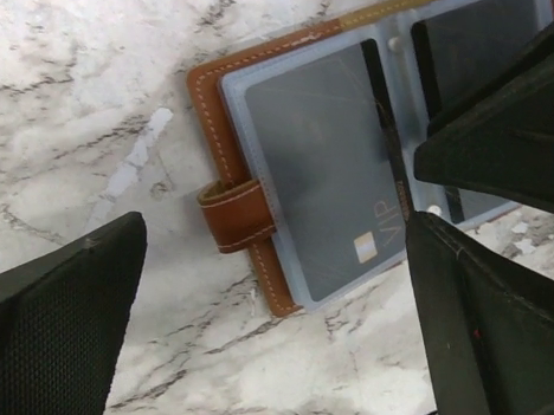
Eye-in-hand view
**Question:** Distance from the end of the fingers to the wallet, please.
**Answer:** 32 mm

